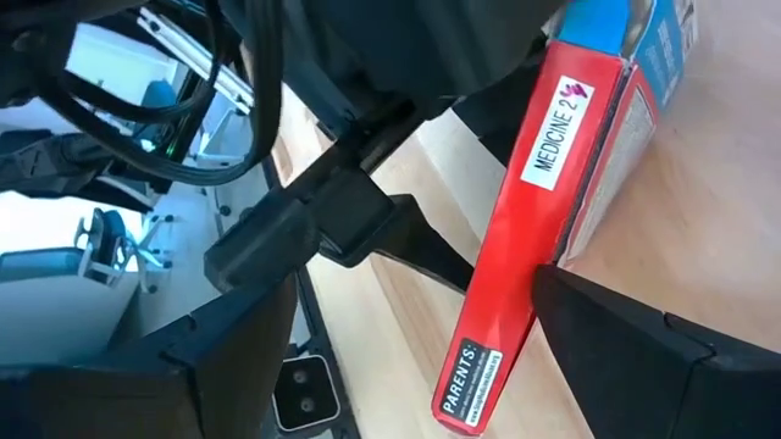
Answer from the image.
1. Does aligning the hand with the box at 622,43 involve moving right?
yes
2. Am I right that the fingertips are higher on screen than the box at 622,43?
no
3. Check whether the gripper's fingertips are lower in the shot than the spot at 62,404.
no
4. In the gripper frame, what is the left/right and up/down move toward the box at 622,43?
4.4 cm to the right, then 6.2 cm up
